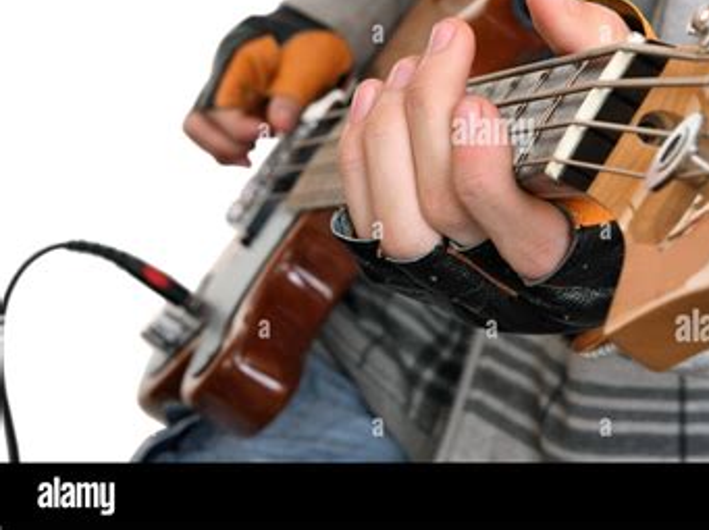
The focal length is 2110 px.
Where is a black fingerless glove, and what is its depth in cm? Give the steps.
Position in the image: (500, 283)
Edge pixels: (360, 267), (614, 289)
Span in pixels = √((614 - 360)² + (289 - 267)²) = 255 px
Actual span ≈ 10.7 cm
Distance from the camera = focal length × actual span / span in pixels = 2110 × 10.7 / 255 = 88.5 cm
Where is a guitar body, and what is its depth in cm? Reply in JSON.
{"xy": [302, 246], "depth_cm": 121.0}
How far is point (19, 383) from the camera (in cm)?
172.4
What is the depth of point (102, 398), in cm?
173.9
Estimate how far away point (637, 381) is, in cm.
101.7
